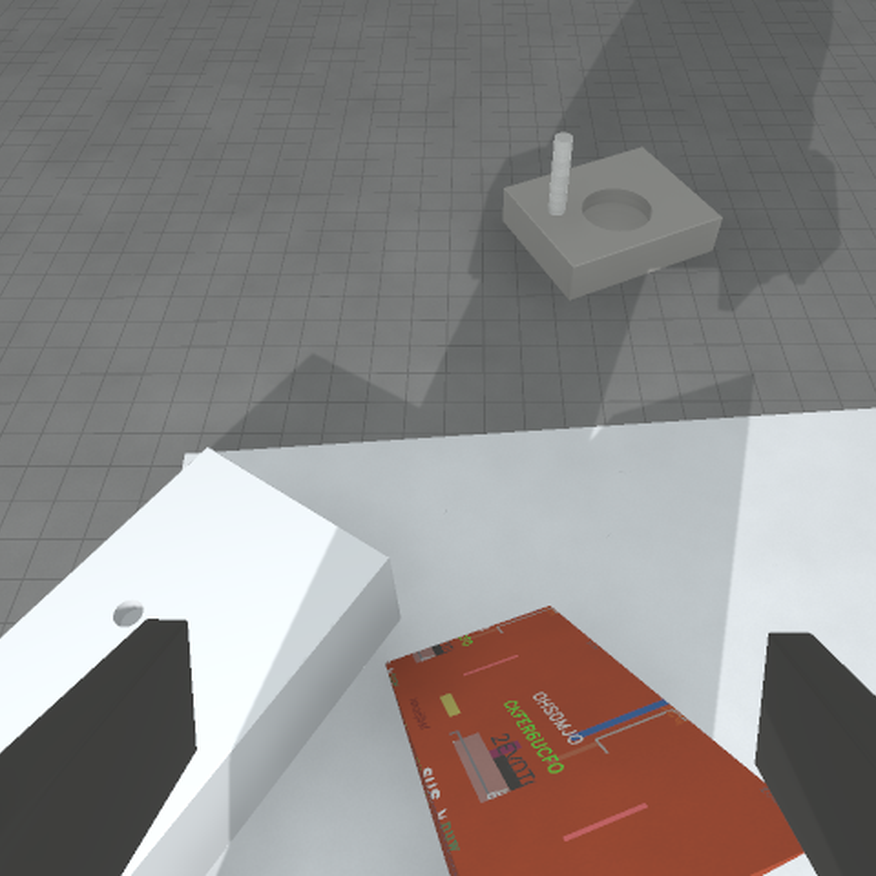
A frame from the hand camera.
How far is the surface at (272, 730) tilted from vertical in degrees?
0 degrees.
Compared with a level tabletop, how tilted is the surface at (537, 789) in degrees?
47 degrees.
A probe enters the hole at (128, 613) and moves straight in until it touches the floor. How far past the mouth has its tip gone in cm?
0.6 cm.
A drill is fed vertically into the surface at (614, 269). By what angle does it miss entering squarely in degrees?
90 degrees.
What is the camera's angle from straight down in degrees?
38 degrees.
